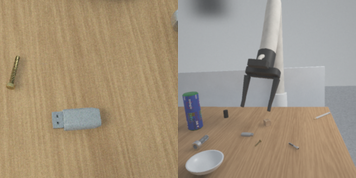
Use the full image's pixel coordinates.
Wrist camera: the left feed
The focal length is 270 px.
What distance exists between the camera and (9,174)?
7.69 inches

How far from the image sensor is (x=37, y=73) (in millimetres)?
238

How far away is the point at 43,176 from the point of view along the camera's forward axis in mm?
198

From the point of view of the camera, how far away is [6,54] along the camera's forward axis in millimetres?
243
